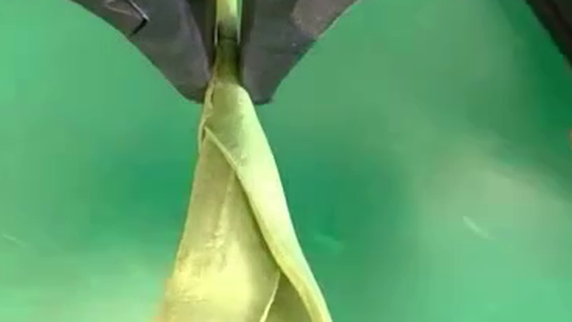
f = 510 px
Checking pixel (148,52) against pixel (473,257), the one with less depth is pixel (148,52).
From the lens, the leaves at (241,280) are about 9.7 cm away.
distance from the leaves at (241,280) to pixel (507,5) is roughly 11.8 cm
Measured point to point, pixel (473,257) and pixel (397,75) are 5.5 cm apart.
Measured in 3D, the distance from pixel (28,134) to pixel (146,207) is 4.3 cm.
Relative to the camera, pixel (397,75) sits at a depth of 14.7 cm.
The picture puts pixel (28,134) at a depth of 14.6 cm.
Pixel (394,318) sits 12.4 cm from the camera.
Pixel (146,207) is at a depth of 13.6 cm.
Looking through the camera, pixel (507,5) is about 15.4 cm away.
